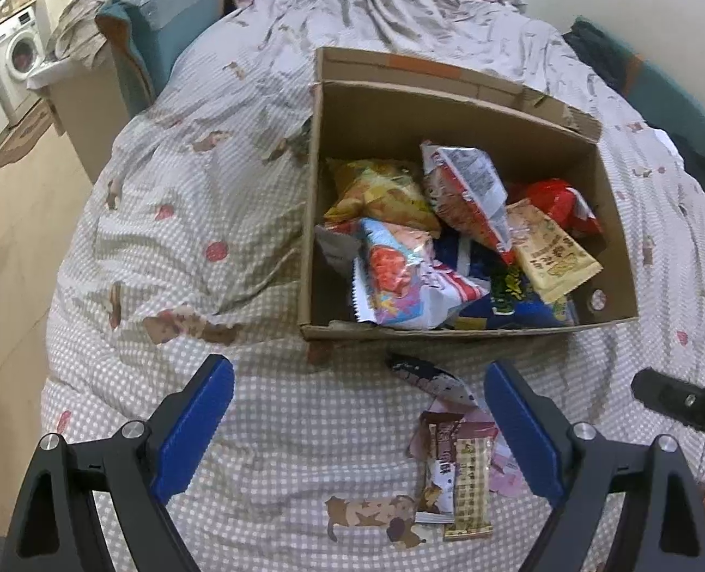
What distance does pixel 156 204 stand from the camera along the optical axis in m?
0.318

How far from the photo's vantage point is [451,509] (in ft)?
0.669

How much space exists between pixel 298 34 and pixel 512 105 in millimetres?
510

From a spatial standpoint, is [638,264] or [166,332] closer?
[166,332]

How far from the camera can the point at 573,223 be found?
267mm

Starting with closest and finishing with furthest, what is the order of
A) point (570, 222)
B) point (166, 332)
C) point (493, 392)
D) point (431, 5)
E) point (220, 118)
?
point (493, 392)
point (166, 332)
point (570, 222)
point (220, 118)
point (431, 5)

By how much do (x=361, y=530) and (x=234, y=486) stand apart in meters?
0.093

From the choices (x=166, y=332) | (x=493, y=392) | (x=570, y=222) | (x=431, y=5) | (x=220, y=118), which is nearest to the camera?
(x=493, y=392)

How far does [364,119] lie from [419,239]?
0.408 feet

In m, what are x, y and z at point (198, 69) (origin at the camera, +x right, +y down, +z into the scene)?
(-0.242, -0.331, 0.401)

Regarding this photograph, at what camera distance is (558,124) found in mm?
312

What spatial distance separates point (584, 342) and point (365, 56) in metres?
0.417

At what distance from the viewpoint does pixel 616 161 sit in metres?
0.445

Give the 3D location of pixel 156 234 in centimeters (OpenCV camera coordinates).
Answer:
(-19.4, -4.8, 28.8)

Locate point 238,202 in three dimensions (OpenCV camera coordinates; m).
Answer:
(-0.117, -0.084, 0.321)

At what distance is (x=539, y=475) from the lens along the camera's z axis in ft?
0.210

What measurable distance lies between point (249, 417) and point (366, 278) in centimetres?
12.6

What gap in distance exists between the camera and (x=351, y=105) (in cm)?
24.3

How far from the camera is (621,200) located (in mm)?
388

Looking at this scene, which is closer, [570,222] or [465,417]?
[465,417]

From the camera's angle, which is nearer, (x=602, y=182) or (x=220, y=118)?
(x=602, y=182)

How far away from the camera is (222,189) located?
0.329 meters

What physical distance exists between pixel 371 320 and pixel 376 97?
0.176 metres
